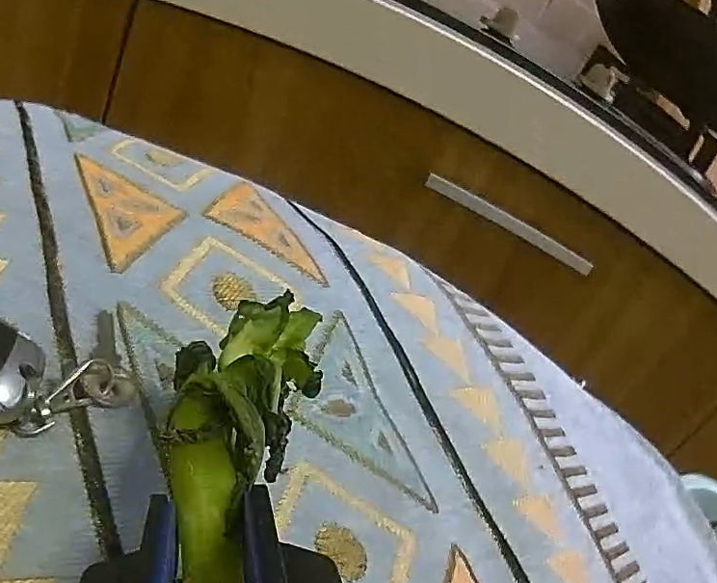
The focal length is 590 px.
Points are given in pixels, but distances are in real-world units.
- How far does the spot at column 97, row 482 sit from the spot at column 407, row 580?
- It comes to 9.5 centimeters.
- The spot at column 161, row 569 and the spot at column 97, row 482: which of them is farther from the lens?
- I'd go with the spot at column 97, row 482.
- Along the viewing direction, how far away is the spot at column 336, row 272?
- The depth is 25.8 centimeters.
